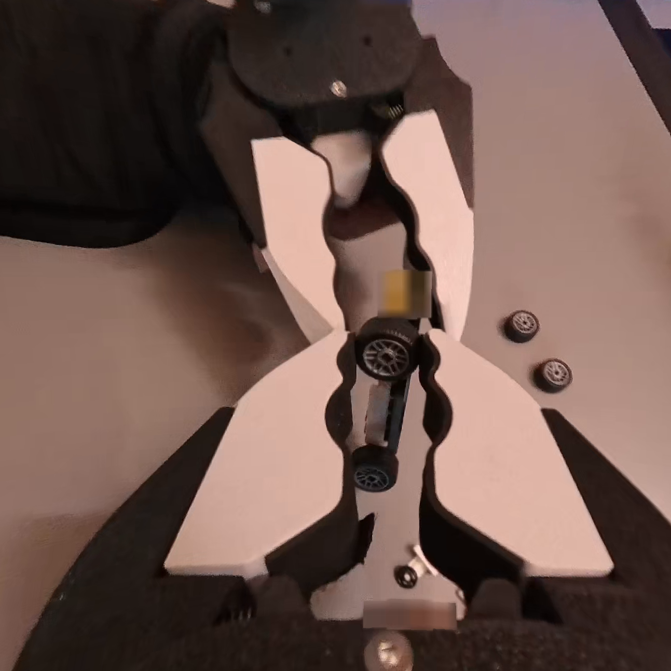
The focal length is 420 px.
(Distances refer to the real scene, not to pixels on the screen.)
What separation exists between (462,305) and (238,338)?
161 mm

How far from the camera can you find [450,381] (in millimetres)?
100

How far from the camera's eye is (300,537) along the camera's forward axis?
0.217 feet

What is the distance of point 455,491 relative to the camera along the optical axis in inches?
2.79

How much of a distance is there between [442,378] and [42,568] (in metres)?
0.229

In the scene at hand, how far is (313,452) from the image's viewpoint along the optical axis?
0.270 ft

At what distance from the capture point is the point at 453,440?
0.268 feet

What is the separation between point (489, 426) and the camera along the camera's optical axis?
3.32 inches

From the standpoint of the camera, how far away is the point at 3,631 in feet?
0.672

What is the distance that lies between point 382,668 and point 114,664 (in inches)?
1.31

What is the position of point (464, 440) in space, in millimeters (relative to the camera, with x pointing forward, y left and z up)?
(81, -27, -22)

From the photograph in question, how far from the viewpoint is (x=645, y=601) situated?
5.1cm

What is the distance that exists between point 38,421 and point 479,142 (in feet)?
1.233

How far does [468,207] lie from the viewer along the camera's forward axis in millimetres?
160

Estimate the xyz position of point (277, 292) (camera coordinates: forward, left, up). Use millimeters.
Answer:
(292, 36, 27)

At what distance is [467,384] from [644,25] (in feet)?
1.925

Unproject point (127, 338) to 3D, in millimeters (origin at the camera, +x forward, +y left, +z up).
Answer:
(280, 126, -4)
